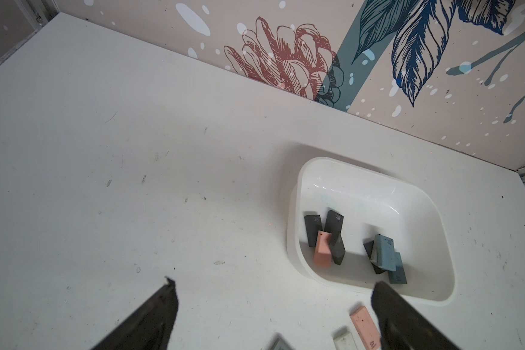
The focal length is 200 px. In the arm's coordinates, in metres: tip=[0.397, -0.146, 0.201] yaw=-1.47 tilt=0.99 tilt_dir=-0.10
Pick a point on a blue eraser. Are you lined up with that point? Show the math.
Blue eraser: pixel (396, 275)
Going straight down, the gripper lands at: (227, 291)
Error right in the image ≈ 0.257 m
Error up in the image ≈ 0.021 m
Image right, in the arm's axes = (cos(yaw), sin(yaw)) = (cos(-1.47), sin(-1.47)) = (0.101, -0.995)
Image up, in the arm's axes = (-sin(yaw), cos(yaw)) = (0.995, 0.101)
Move = error right × image right + error up × image up = 0.257 × (0.101, -0.995) + 0.021 × (0.995, 0.101) = (0.047, -0.254) m
New position = tip + move = (0.397, -0.146) + (0.047, -0.254) = (0.444, -0.400) m
Distance to move = √(0.047² + (-0.254)²) = 0.258 m
Lined up (within 0.02 m)? 0.258 ≥ 0.02, so no
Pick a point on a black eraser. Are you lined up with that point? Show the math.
Black eraser: pixel (312, 219)
Going straight down, the gripper lands at: (227, 291)
Error right in the image ≈ 0.119 m
Error up in the image ≈ 0.093 m
Image right, in the arm's axes = (cos(yaw), sin(yaw)) = (cos(-1.47), sin(-1.47)) = (0.101, -0.995)
Image up, in the arm's axes = (-sin(yaw), cos(yaw)) = (0.995, 0.101)
Move = error right × image right + error up × image up = 0.119 × (0.101, -0.995) + 0.093 × (0.995, 0.101) = (0.105, -0.109) m
New position = tip + move = (0.397, -0.146) + (0.105, -0.109) = (0.502, -0.255) m
Distance to move = √(0.105² + (-0.109)²) = 0.151 m
Lined up (within 0.02 m)? 0.151 ≥ 0.02, so no
